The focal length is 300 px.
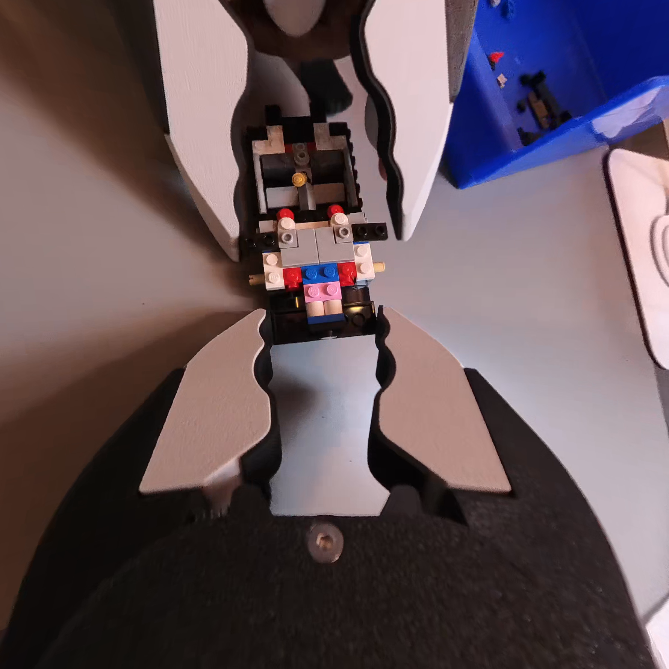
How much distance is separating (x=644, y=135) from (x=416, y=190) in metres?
0.43

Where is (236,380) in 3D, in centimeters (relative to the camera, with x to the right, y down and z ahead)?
(-2.9, 1.3, 8.7)

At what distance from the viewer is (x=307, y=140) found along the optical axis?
15.2 centimetres

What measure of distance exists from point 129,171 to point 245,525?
157 mm

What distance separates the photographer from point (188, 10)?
0.09 metres

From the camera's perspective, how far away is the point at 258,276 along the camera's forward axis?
136 millimetres

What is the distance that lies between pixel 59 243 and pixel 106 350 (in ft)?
0.16

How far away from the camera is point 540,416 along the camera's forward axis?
22.4 centimetres

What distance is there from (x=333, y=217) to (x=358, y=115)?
105 mm

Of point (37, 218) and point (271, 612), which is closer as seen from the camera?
point (271, 612)

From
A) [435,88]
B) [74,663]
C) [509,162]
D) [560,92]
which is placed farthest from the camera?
[560,92]

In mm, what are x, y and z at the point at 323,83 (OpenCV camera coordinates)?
(-7, -147, 174)

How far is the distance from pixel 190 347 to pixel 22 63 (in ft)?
0.45

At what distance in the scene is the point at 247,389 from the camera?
0.08 m

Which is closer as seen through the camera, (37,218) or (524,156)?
(37,218)

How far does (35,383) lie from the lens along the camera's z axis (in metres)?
0.11

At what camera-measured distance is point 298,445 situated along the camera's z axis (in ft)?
0.49

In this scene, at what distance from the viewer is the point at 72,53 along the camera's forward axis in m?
0.13

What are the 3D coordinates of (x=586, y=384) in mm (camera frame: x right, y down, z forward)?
(201, 40, 251)

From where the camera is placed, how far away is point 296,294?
0.14 meters

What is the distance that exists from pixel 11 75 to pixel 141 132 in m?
0.05

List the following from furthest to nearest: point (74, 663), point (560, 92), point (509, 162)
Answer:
point (560, 92), point (509, 162), point (74, 663)

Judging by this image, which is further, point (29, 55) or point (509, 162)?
point (509, 162)
